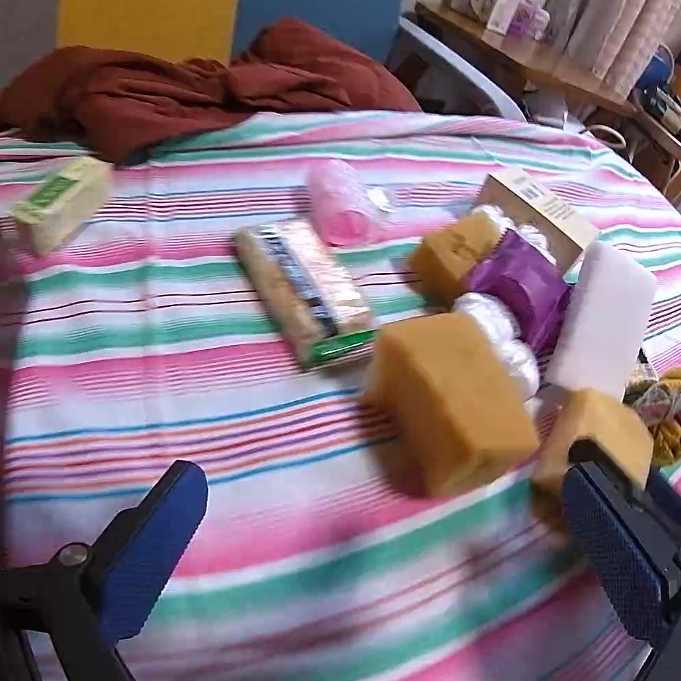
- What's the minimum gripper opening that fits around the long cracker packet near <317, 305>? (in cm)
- I'd say 5.1 centimeters.
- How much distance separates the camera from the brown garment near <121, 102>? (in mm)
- The camera is 252 millimeters from the brown garment near <121, 102>.
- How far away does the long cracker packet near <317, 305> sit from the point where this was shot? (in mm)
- It's roughly 222 millimeters from the lens.
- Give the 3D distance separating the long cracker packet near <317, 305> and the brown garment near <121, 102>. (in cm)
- About 24.5 centimeters.
